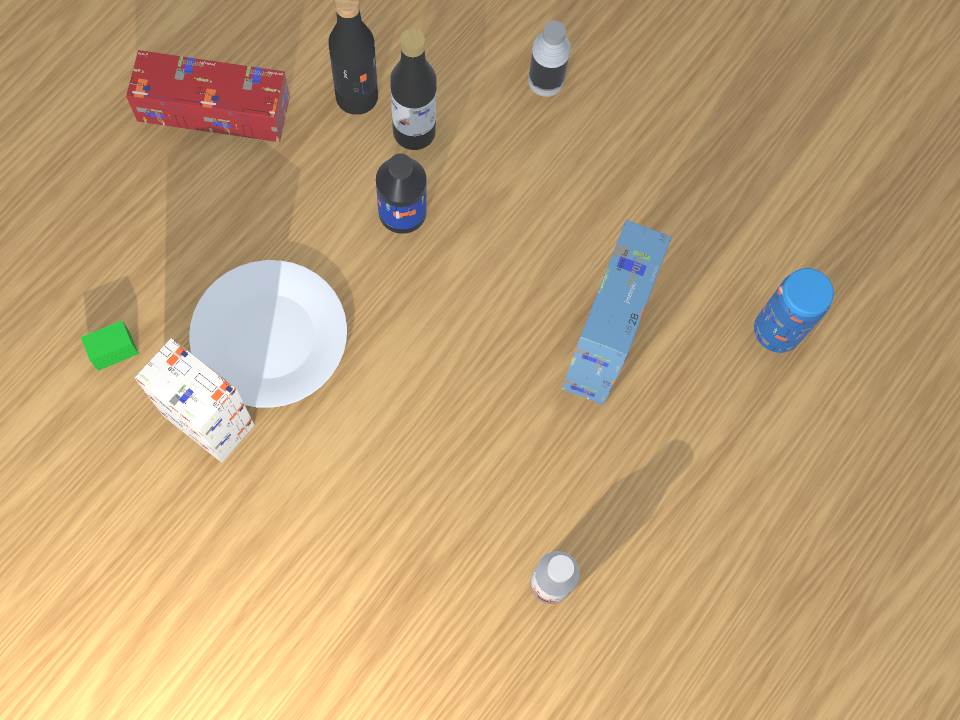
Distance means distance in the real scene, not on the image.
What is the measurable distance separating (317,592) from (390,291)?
1.340ft

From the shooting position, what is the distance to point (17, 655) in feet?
4.914

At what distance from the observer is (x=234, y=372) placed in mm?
1612

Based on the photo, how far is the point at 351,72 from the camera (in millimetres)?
1639

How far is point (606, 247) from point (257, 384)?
1.656ft

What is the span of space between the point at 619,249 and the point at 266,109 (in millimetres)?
532

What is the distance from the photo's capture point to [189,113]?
1683mm

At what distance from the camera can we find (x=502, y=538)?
1.567 m

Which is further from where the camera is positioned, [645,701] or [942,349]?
[942,349]

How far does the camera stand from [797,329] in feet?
5.139

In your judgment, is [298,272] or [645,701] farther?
[298,272]

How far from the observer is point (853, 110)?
5.841 ft

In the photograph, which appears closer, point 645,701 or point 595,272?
point 645,701

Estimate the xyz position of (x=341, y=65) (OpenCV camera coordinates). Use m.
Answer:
(-0.182, -0.386, 1.628)

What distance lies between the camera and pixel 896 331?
1677 mm

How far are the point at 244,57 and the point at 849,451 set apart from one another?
99.5cm

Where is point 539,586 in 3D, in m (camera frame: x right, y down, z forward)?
(0.071, 0.269, 1.473)

